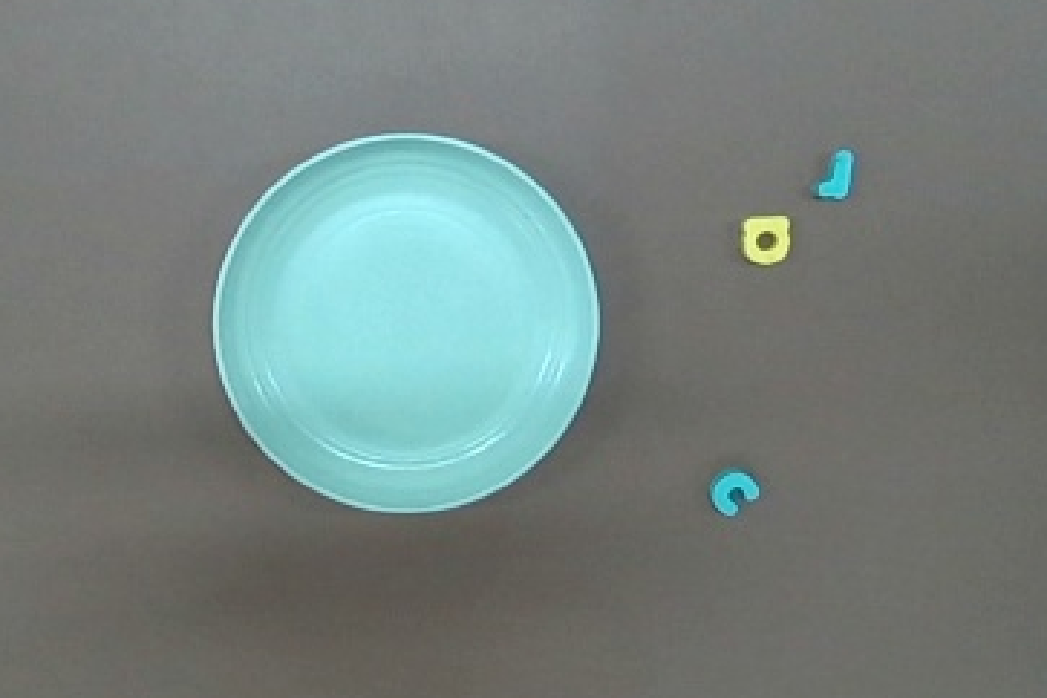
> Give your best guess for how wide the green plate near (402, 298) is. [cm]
19.7
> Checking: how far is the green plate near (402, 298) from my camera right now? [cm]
59.1
